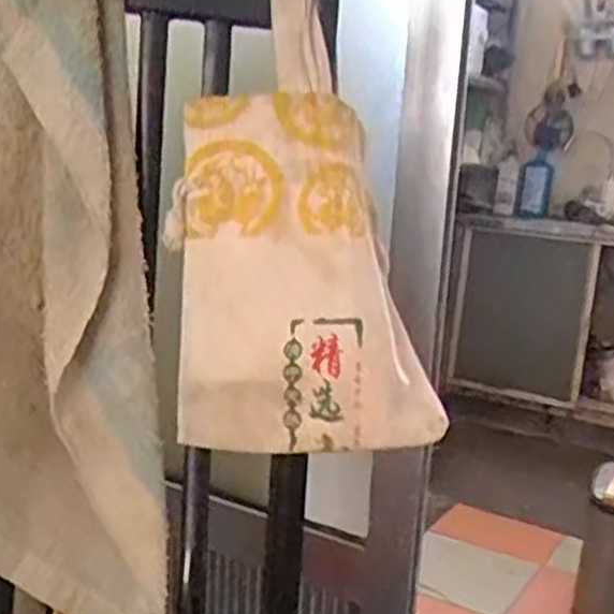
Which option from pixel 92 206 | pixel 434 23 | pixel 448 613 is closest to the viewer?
pixel 92 206

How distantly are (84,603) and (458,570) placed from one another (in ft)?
5.010

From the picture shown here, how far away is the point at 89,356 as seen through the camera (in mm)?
553

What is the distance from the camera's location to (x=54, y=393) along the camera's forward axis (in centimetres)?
54.2

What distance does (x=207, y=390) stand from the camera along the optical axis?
569 mm

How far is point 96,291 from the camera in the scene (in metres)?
0.543

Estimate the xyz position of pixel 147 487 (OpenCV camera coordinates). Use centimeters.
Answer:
(-10.6, 12.1, 55.9)

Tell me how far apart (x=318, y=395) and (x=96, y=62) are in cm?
26.0

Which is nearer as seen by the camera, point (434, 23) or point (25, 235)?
point (25, 235)

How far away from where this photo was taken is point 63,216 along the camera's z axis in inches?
21.16

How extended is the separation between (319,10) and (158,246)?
191 millimetres

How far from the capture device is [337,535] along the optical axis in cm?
87.0

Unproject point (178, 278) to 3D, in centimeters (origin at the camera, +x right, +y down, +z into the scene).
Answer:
(-8.7, -1.9, 57.6)

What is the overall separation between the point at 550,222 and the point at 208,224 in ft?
7.987

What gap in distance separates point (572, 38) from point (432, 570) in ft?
5.452

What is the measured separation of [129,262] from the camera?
559mm

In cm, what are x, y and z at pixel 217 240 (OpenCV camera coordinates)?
(-6.1, -4.5, 57.5)

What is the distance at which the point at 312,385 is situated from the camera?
57.4 cm

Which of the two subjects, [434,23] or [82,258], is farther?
[434,23]

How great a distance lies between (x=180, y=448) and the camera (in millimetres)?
567

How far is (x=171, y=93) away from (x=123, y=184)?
0.251 ft

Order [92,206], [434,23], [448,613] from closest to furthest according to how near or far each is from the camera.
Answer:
[92,206], [434,23], [448,613]

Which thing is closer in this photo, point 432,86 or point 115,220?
point 115,220
